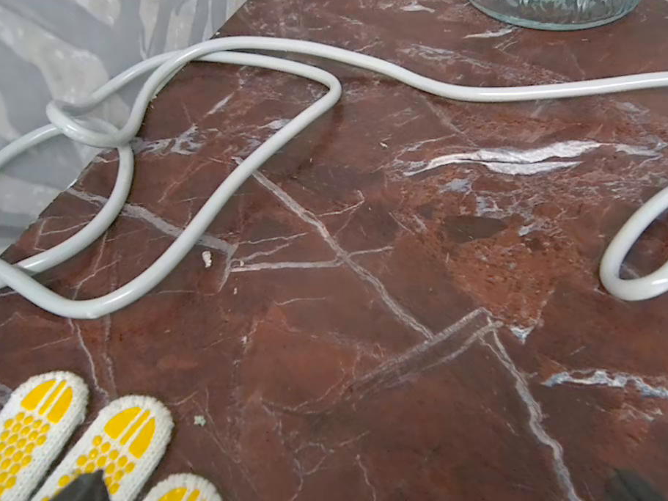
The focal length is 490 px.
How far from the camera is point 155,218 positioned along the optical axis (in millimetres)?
244

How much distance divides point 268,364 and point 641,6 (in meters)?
0.318

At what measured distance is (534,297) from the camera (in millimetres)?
198

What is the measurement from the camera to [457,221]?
0.735 ft

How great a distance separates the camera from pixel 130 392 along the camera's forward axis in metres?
0.194

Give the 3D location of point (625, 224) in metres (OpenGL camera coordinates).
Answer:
(0.125, 0.011, -0.205)

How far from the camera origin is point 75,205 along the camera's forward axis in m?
0.254

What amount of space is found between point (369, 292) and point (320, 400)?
0.046 metres

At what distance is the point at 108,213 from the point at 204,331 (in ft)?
0.265

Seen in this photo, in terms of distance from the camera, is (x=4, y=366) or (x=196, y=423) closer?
(x=196, y=423)

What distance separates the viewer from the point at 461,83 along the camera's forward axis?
0.281 m

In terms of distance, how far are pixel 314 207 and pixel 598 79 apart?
179mm

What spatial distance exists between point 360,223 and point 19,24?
0.706ft

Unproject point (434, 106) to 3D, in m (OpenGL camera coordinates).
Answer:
(0.057, 0.077, -0.272)

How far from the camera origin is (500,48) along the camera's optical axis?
0.298 meters

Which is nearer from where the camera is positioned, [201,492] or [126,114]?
[201,492]

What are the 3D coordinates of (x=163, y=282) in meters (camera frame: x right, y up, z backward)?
(-0.075, -0.013, -0.222)

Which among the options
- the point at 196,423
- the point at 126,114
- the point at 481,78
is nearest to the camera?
the point at 196,423

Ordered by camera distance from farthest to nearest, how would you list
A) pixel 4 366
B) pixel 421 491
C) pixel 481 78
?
pixel 481 78 > pixel 4 366 > pixel 421 491

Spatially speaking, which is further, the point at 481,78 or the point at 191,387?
the point at 481,78

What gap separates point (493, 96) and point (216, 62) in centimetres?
17.6

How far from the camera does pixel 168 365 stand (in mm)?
199

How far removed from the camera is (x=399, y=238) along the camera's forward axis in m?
0.222
